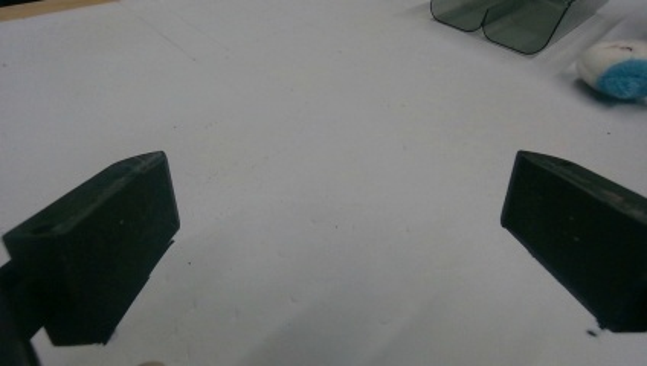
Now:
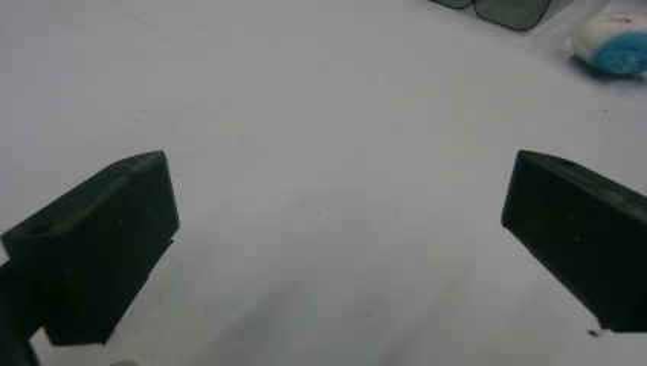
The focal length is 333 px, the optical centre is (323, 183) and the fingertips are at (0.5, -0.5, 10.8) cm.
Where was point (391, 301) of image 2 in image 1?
[405, 309]
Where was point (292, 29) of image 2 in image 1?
[310, 50]
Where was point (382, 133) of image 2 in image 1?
[395, 152]
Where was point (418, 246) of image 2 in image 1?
[430, 259]
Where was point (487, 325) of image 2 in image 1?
[493, 332]
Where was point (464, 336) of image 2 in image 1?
[472, 342]
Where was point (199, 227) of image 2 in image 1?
[228, 238]
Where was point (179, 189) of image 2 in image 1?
[208, 202]
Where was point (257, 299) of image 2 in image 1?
[282, 305]
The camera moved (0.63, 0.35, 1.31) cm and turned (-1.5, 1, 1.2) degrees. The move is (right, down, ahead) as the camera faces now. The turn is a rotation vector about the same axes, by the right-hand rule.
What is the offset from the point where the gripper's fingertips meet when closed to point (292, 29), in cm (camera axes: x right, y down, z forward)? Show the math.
In image 1: (310, 50)
Lens distortion: small
Corrected for the turn = (310, 50) rotated by (1.5, -1, -1.2) degrees = (301, 40)
Disparity in y = 40 - 29 = 11 px
Pixels from centre = 40 - 183 = -143 px
Depth = (focal length * move down - pixels from centre * move ahead) / disparity = (333 * 0.35 - (-143) * 1.31) / 11 = (116.55 - (-187.33)) / 11 = 303.88 / 11 = 27.6 cm
Right of the camera = (x - centre x) * depth / focal length = (292 - 323) * 27.6 / 333 = -2.6 cm
Down from the camera = (y - centre y) * depth / focal length = (29 - 183) * 27.6 / 333 = -12.8 cm
Offset = (right, down, depth) - fingertips = (-2.6, -12.8, 27.6) - (0.5, -0.5, 10.8) = (-3.1, -12.3, 16.8) cm
If I closed now, would that point be between the fingertips? no
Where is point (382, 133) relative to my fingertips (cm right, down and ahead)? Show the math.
In image 1: (395, 152)
Lens distortion: small
Corrected for the turn = (395, 152) rotated by (1.5, -1, -1.2) degrees = (388, 142)
Disparity in y = 142 - 133 = 9 px, too small to triangulate
Estimated depth: about 18.7 cm
Right of the camera = (x - centre x) * depth / focal length = (382 - 323) * 18.7 / 333 = 3.3 cm
Down from the camera = (y - centre y) * depth / focal length = (133 - 183) * 18.7 / 333 = -2.8 cm
Offset = (right, down, depth) - fingertips = (3.3, -2.8, 18.7) - (0.5, -0.5, 10.8) = (2.8, -2.3, 7.9) cm
If I closed now, would that point be between the fingertips? no
